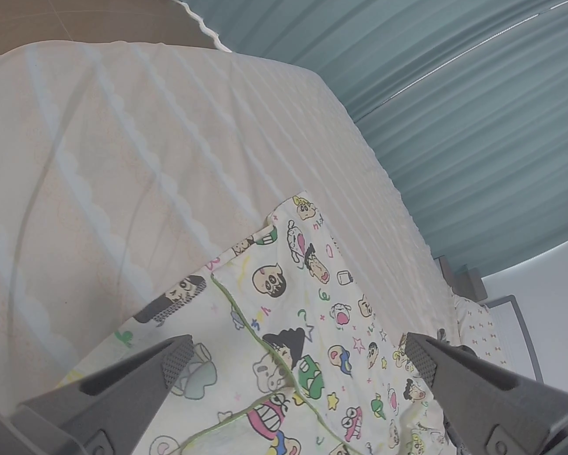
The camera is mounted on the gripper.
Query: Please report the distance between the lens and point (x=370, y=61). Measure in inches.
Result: The depth is 41.7 inches.
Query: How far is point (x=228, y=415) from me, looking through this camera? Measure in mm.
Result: Roughly 149 millimetres.
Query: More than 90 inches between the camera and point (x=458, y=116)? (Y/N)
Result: N
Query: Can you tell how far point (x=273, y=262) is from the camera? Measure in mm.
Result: 261 millimetres from the camera.
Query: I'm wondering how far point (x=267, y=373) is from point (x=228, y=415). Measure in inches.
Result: Straight line: 2.2 inches.
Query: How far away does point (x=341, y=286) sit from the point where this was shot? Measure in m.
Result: About 0.351 metres.
